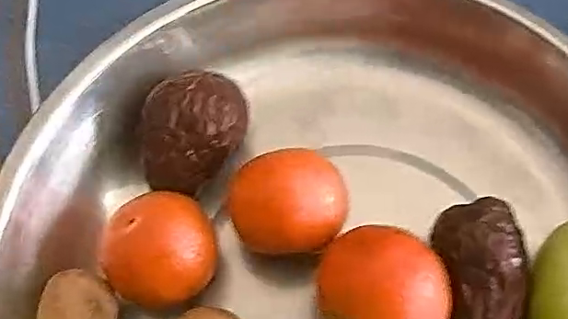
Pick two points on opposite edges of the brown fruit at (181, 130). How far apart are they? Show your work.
True size ≈ 3.4 cm
Edge pixels: (139, 124), (243, 139)
Size in pixels = √((243 − 139)² + (139 − 124)²) = 105 px
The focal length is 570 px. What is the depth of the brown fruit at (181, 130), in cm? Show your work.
Depth = focal length × true size / size in pixels = 570 × 3.4 / 105 = 18.5 cm
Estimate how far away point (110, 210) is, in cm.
18.9
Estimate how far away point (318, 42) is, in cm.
19.9
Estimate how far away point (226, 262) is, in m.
0.183
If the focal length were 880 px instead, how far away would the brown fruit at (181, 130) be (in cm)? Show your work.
Depth = focal length × true size / size in pixels = 880 × 3.4 / 105 = 28.5 cm
